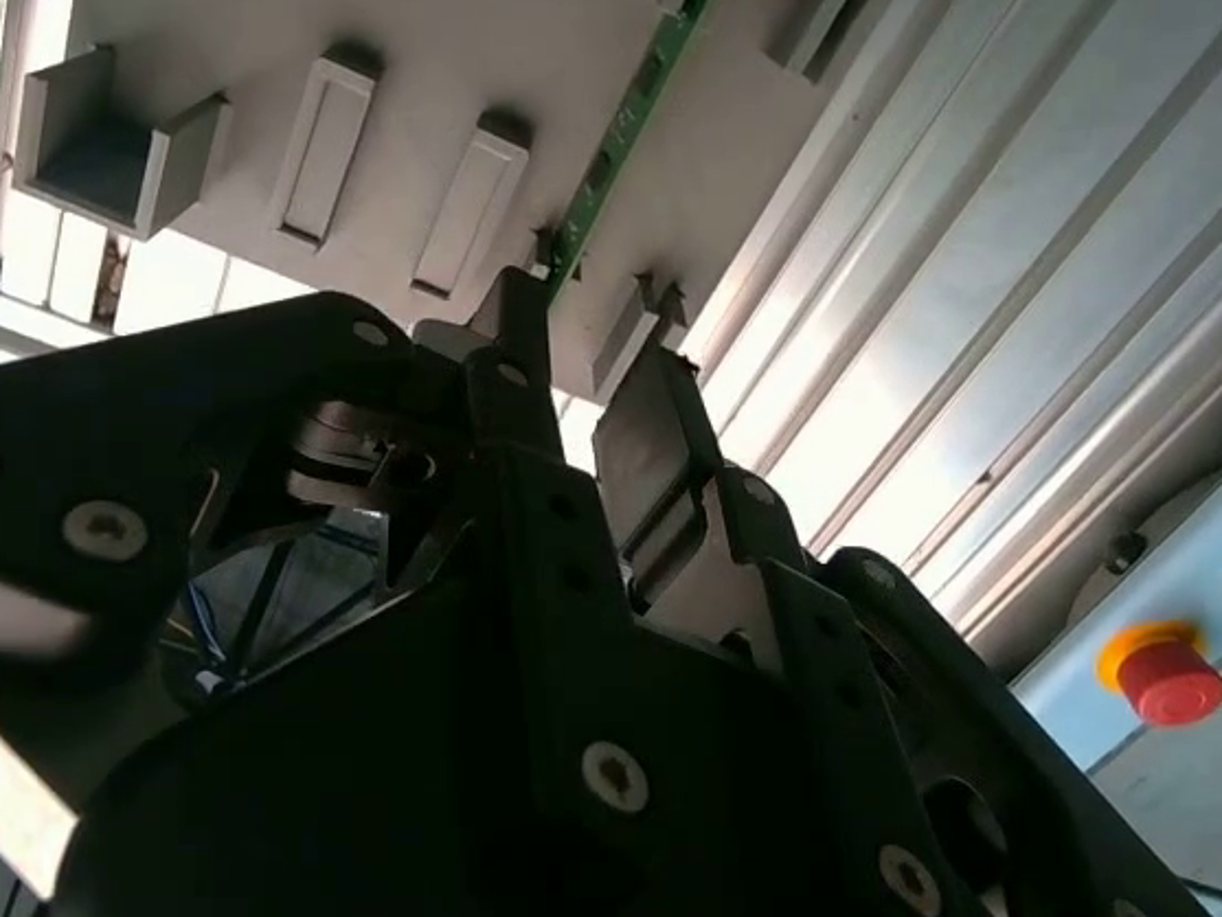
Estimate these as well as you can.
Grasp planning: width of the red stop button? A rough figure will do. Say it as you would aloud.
three centimetres
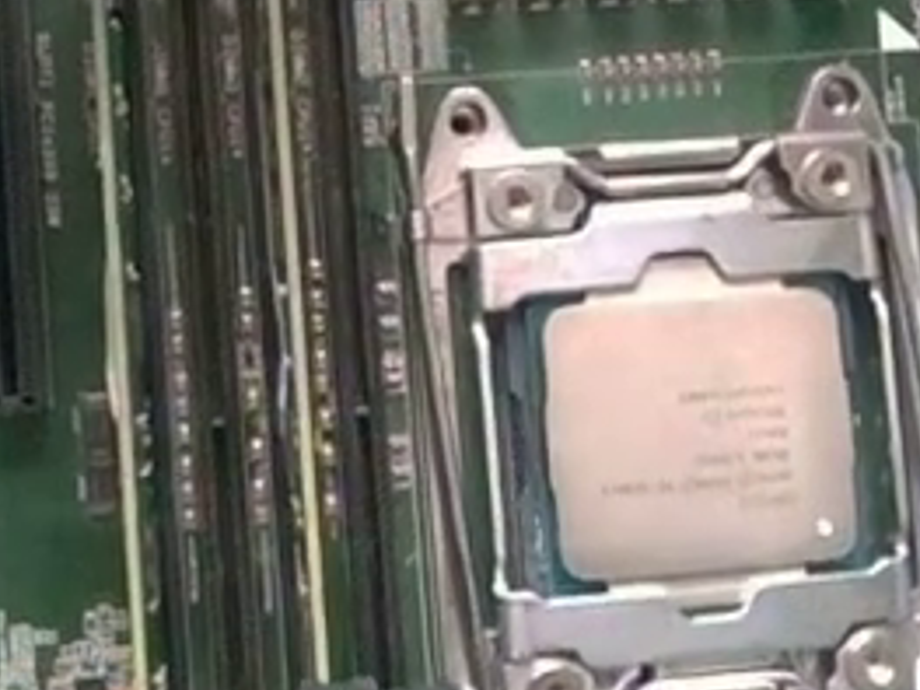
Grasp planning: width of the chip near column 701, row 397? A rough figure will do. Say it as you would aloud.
four centimetres
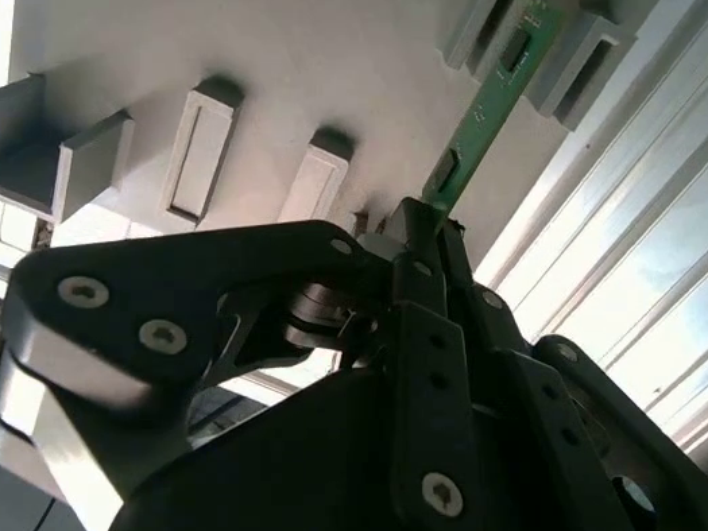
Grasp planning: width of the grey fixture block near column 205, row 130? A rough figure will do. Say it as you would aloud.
two centimetres
